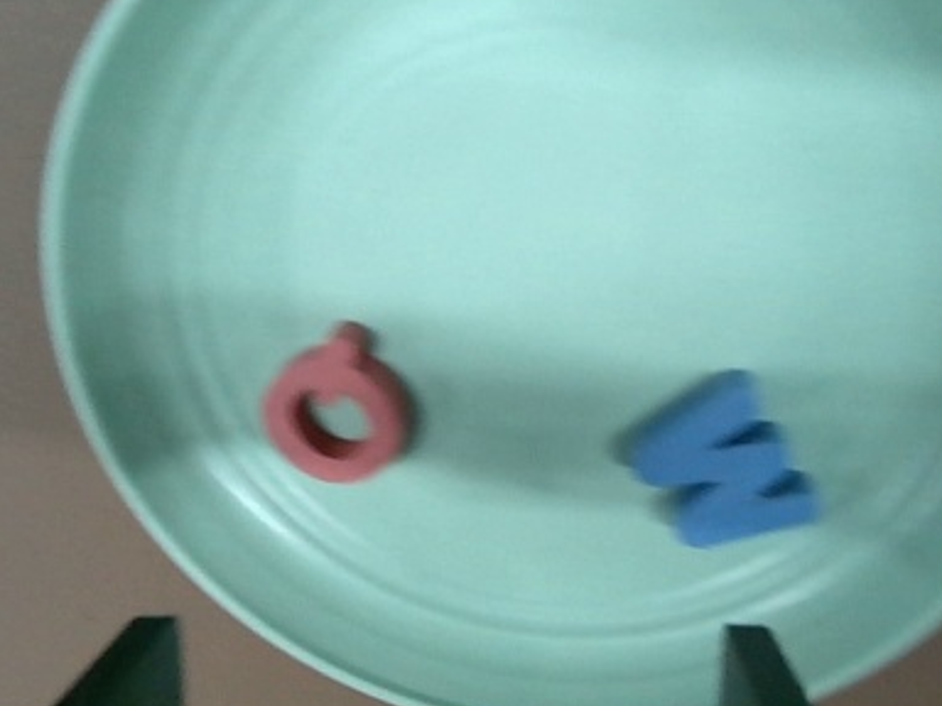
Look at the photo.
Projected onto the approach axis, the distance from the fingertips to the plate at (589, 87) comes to 2.8 cm.
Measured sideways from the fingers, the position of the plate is 2.5 cm to the right.
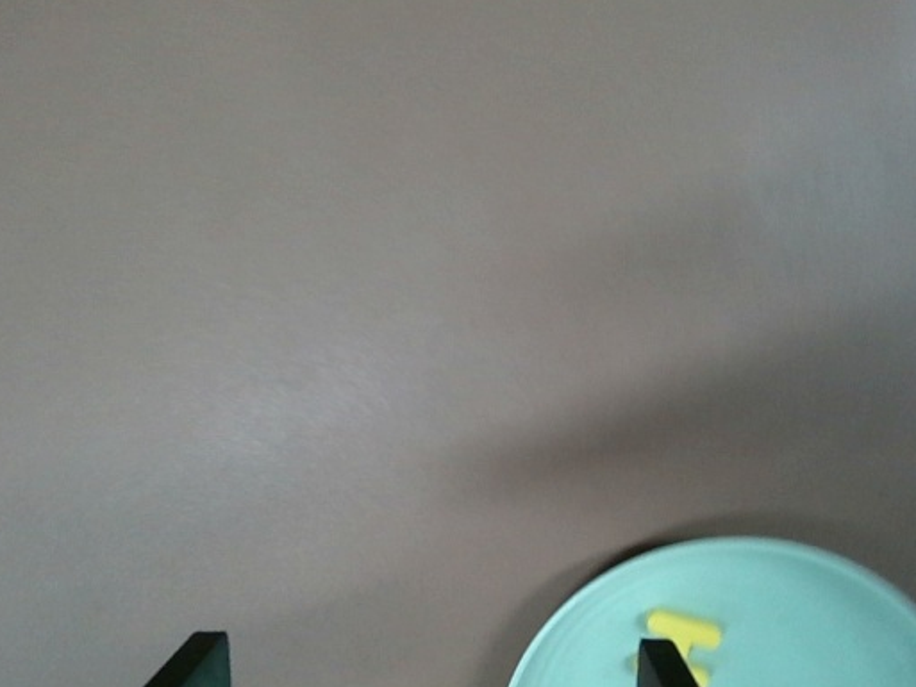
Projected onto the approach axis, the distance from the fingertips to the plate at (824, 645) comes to 13.7 cm.
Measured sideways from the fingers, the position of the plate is 16.3 cm to the right.
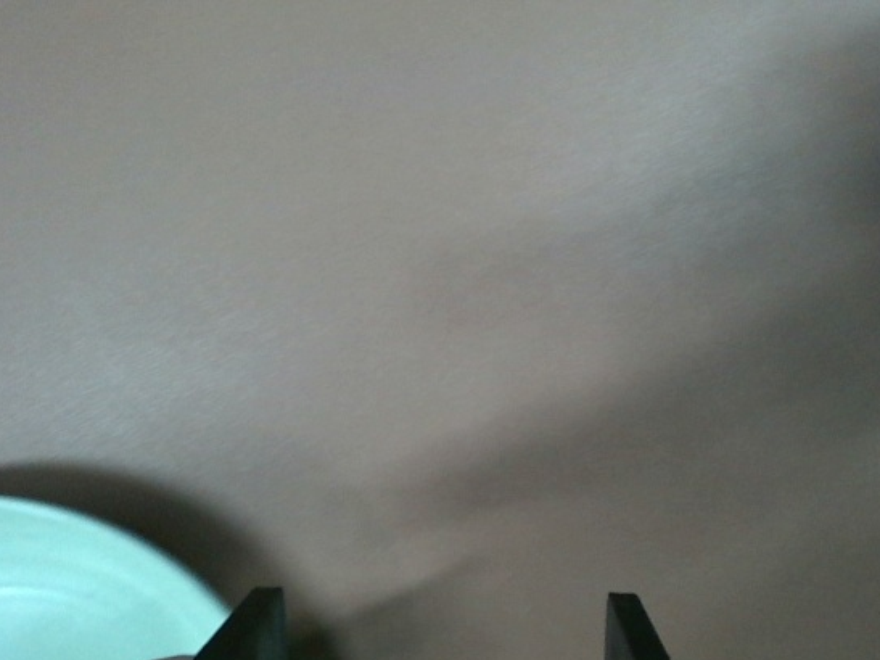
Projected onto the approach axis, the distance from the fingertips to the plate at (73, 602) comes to 4.7 cm.
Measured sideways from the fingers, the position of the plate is 13.1 cm to the left.
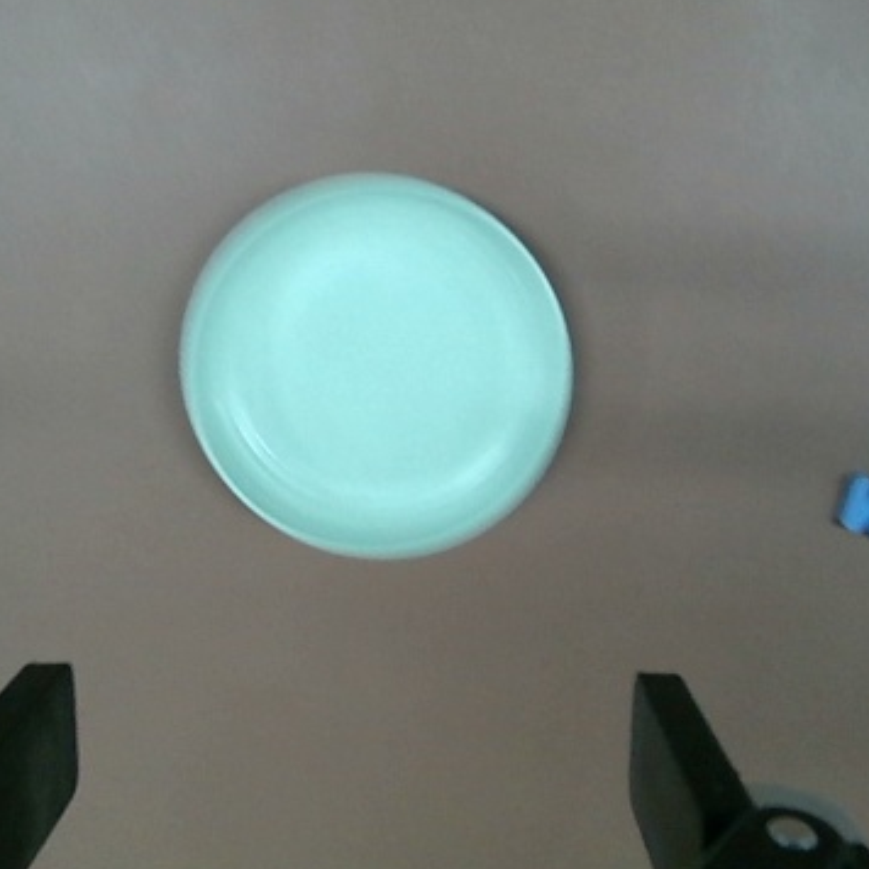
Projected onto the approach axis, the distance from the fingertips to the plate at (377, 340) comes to 35.0 cm.
